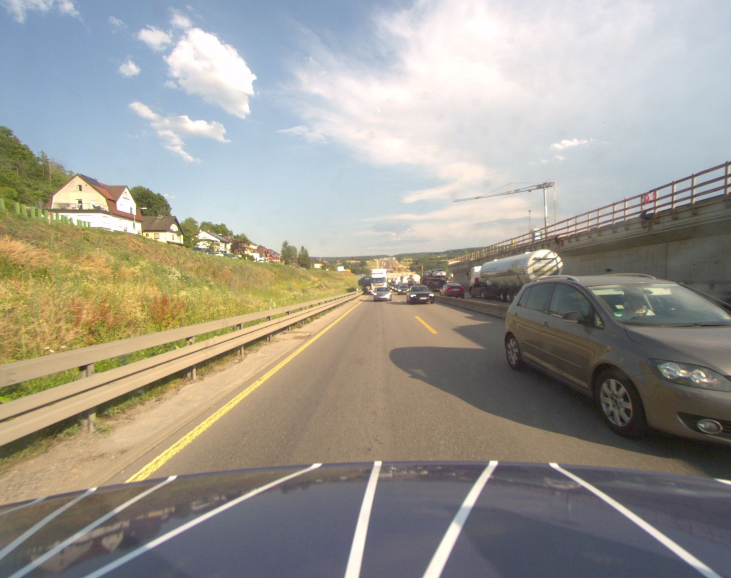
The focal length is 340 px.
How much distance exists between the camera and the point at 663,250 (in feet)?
62.8

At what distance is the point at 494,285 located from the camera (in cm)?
2663

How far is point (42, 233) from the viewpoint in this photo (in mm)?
17092

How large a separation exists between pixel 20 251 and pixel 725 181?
2747 centimetres

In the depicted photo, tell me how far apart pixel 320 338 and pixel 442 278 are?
156ft

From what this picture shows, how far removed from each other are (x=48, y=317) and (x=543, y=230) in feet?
112

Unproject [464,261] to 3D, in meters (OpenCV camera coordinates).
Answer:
(18.65, -5.04, 62.72)

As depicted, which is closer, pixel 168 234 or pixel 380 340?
pixel 380 340

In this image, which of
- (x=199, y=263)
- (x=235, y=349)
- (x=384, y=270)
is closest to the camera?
(x=235, y=349)

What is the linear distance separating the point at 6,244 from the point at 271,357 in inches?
413

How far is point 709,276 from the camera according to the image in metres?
16.4

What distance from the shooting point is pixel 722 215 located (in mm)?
14691

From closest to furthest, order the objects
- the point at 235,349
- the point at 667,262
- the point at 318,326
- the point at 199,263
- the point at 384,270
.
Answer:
1. the point at 235,349
2. the point at 318,326
3. the point at 667,262
4. the point at 199,263
5. the point at 384,270

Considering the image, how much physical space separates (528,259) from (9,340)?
72.4 ft

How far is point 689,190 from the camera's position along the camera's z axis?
53.1ft

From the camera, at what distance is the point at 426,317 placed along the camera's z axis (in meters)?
16.3

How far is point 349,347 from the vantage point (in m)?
9.31

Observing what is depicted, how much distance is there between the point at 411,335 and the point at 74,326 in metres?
8.53

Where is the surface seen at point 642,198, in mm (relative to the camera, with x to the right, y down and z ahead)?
(16017, -5170, 19130)

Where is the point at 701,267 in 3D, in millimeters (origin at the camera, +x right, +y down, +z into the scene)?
(17153, -1061, 16723)

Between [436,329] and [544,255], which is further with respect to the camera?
[544,255]

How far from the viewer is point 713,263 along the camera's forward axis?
16.1 metres

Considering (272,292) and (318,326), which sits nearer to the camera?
(318,326)
